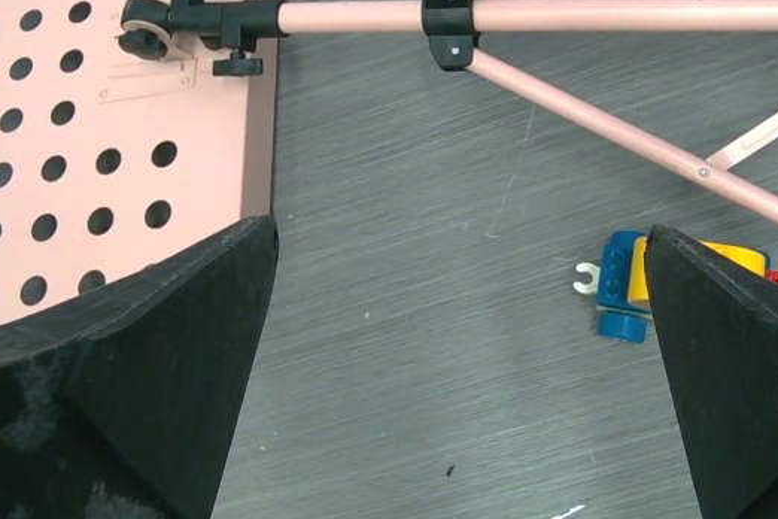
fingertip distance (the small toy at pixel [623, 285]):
21.7 centimetres
